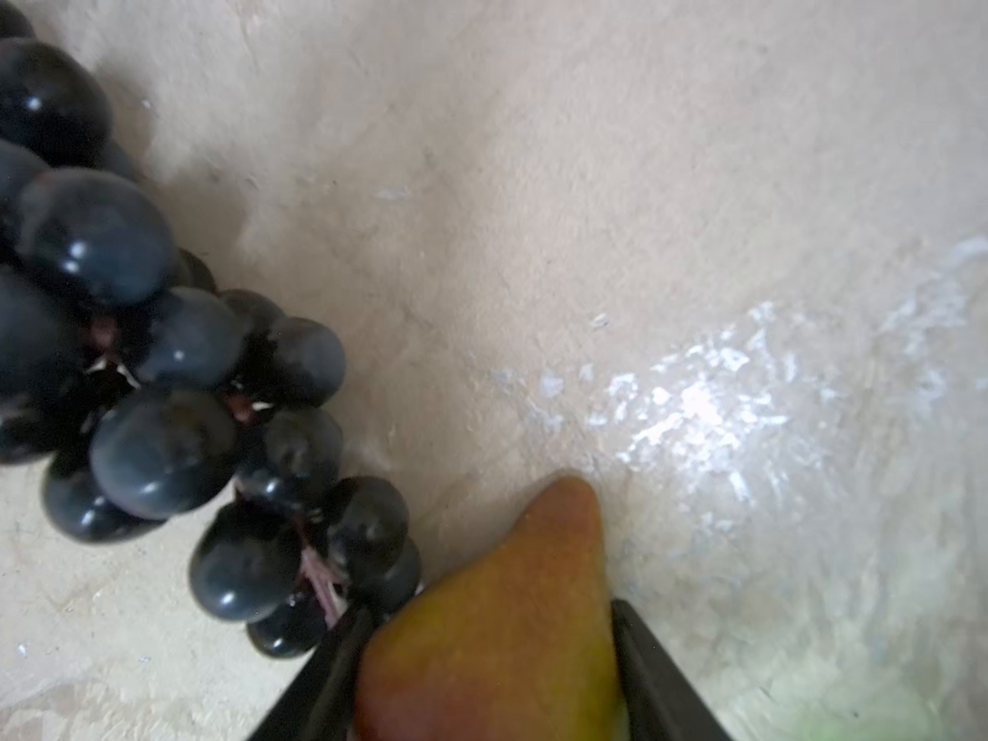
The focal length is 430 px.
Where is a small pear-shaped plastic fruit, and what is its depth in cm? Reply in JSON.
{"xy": [487, 677], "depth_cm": 6.5}
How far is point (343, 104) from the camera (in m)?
0.10
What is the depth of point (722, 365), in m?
0.09
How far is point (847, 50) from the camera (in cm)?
8.1
